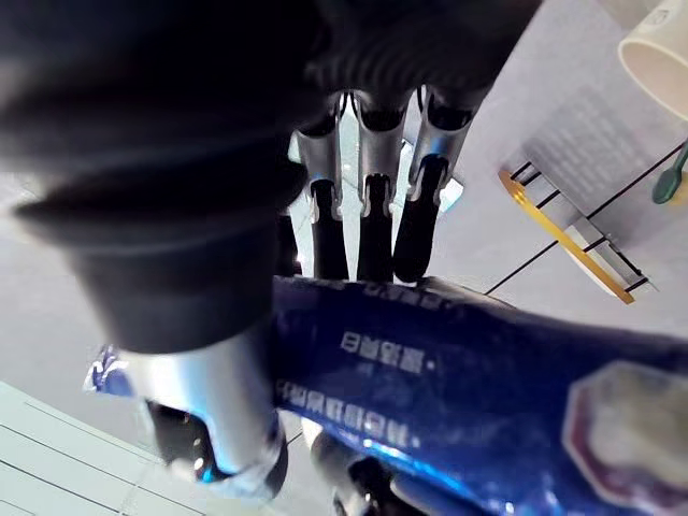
Between the point at (43, 278) and the point at (355, 316), the one that comes first in depth is the point at (355, 316).
The depth gap between the tube located at (484, 376) and the farther point at (98, 378) is 4.0 cm.
The point at (46, 259) sits deeper in the scene than the point at (409, 410), by 67.4 cm.
